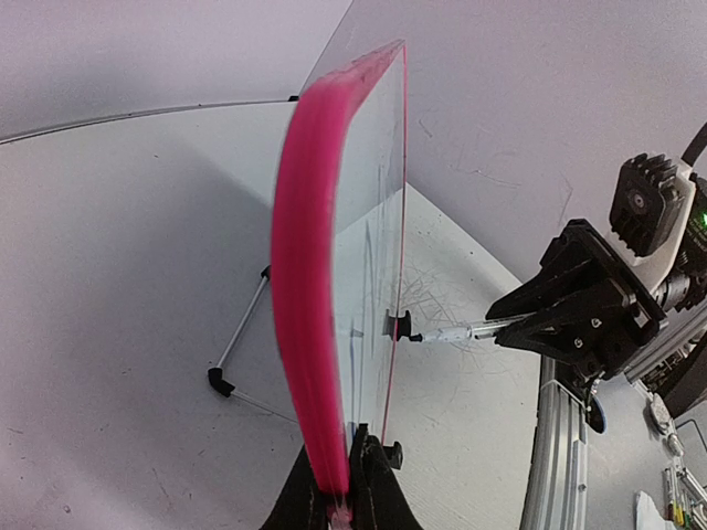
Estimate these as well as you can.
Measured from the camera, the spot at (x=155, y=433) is 0.220 m away.
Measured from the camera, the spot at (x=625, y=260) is 0.184 m away.
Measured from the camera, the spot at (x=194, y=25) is 0.462 m away.
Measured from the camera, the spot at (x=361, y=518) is 0.062 m away.
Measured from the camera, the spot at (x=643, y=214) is 0.152 m away.
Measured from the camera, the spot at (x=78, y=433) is 0.188 m away.
